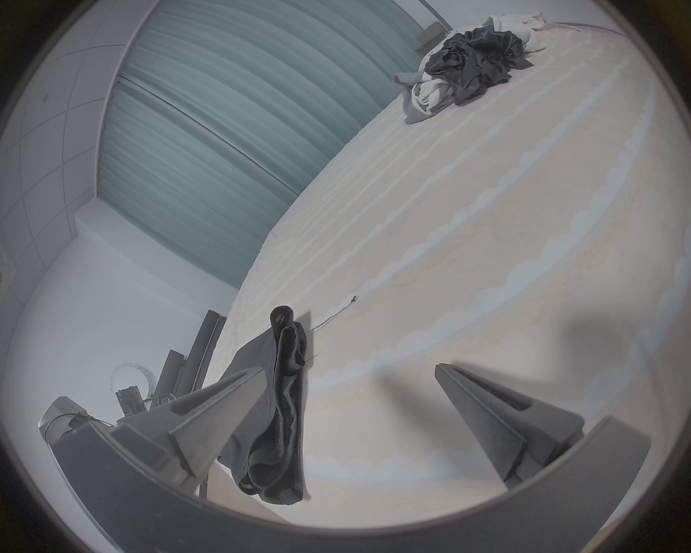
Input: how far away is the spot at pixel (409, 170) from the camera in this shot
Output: 0.25 metres
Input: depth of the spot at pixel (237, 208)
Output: 1.62 metres
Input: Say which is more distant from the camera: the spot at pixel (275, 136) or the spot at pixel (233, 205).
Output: The spot at pixel (233, 205)
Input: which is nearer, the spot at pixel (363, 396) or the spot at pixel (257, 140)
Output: The spot at pixel (363, 396)
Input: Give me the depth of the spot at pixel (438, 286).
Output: 0.13 metres
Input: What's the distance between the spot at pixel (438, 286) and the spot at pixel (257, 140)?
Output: 1.74 metres
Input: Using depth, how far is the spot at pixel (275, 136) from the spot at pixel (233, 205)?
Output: 0.78 metres
